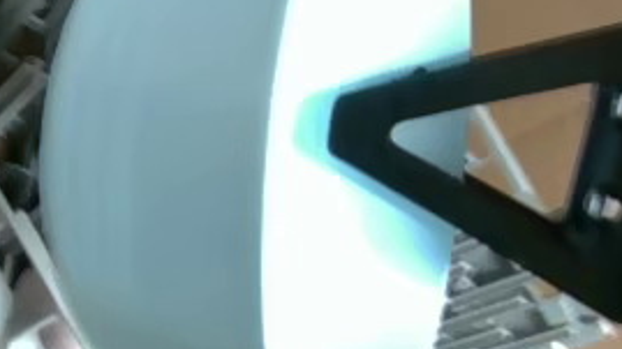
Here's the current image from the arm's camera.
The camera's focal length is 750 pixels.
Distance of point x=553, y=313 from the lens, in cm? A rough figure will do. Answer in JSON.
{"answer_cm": 64}
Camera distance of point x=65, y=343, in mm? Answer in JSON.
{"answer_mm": 281}
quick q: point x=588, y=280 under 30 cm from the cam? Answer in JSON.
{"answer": true}
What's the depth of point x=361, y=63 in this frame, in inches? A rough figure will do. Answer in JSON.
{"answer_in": 8}
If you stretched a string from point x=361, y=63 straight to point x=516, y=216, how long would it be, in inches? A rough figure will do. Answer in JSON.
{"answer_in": 2}
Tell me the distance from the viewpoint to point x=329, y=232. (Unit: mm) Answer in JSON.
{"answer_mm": 204}
